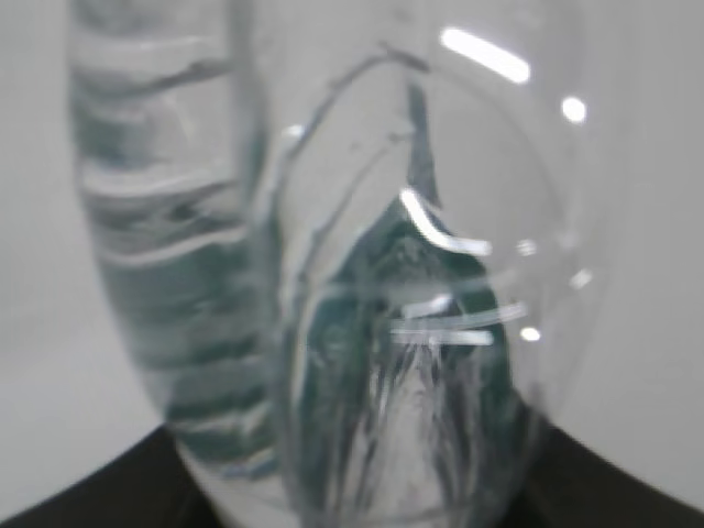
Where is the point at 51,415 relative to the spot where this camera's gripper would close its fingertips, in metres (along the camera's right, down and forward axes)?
(-0.142, 0.055, 0.135)

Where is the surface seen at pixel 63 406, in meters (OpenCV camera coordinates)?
(-0.140, 0.078, 0.263)

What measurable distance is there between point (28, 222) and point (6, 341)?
0.168 ft

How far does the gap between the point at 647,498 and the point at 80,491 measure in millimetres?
67

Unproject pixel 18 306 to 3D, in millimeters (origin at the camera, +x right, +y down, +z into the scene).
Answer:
(-145, 27, 234)

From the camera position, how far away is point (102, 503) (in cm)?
6.3

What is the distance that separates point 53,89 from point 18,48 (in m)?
0.02

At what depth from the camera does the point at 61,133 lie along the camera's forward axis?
0.25 metres

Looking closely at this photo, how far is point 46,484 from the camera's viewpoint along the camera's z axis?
0.26 metres

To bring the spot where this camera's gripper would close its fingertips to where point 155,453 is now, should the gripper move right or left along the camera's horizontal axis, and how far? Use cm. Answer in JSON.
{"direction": "left", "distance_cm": 2.6}

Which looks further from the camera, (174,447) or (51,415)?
(51,415)

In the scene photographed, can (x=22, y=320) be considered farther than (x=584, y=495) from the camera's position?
Yes

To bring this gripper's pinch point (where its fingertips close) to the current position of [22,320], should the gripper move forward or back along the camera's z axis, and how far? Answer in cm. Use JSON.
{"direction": "forward", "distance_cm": 11.6}

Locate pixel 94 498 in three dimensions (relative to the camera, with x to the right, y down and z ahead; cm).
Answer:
(-3.1, 3.0, 6.4)

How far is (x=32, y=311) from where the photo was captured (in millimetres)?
242

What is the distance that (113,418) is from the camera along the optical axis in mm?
297

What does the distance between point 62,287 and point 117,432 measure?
95 millimetres

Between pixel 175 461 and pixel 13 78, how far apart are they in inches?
8.40

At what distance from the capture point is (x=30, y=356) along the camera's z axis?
242 millimetres

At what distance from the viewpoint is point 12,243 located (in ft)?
0.75

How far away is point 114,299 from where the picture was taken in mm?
283

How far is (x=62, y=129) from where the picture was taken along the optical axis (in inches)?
9.83

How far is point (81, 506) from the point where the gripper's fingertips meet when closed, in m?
0.07

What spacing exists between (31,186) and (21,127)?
2.5 cm
